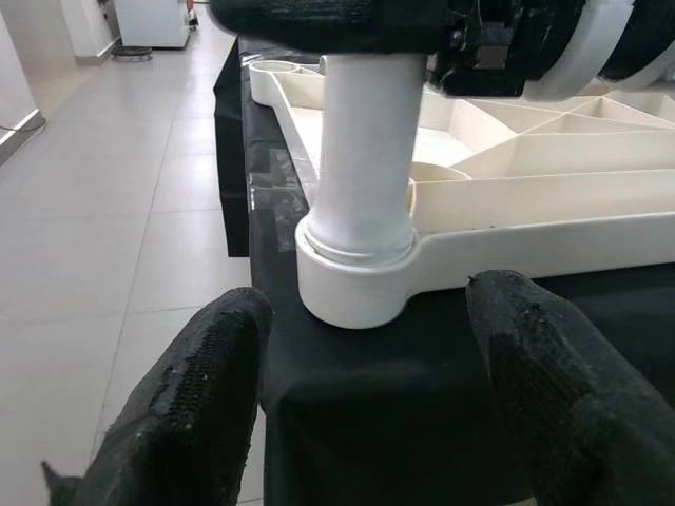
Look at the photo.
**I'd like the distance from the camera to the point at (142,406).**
2.4 inches

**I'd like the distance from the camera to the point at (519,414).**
2.8 inches

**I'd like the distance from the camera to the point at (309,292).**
7.9 inches

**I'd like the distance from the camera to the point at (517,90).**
5.2 inches

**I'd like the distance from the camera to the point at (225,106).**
34.9 inches

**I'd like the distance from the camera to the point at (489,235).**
8.0 inches

